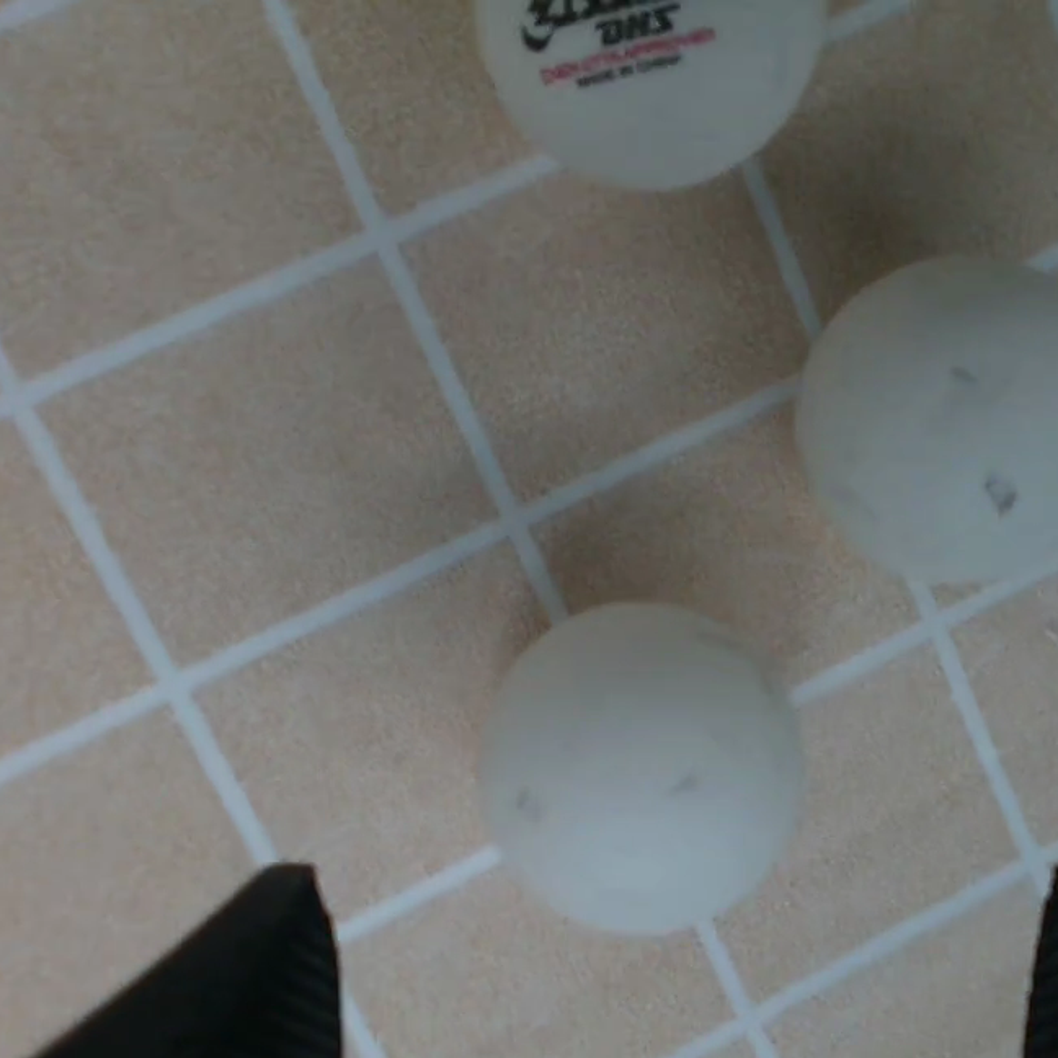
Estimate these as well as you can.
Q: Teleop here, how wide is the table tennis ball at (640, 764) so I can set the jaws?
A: Maybe 38 mm.
